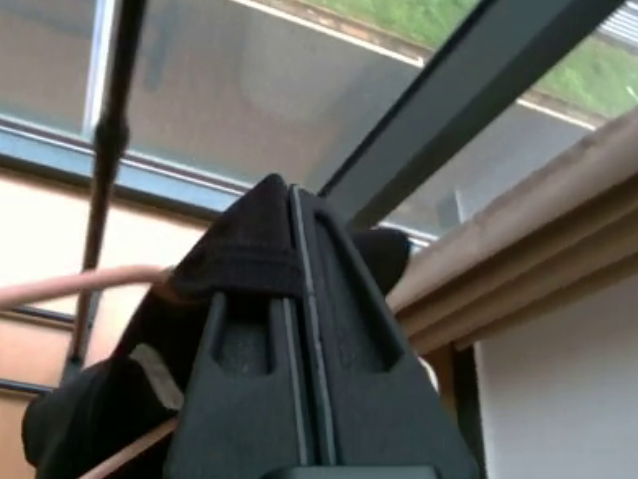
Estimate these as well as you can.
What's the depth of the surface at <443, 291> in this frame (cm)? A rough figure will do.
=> 118 centimeters
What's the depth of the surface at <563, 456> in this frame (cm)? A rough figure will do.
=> 117 centimeters
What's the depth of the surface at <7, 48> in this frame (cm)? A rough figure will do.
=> 102 centimeters
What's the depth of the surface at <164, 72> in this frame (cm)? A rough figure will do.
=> 107 centimeters
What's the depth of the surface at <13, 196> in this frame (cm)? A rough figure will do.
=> 121 centimeters
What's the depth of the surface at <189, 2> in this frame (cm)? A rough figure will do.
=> 93 centimeters
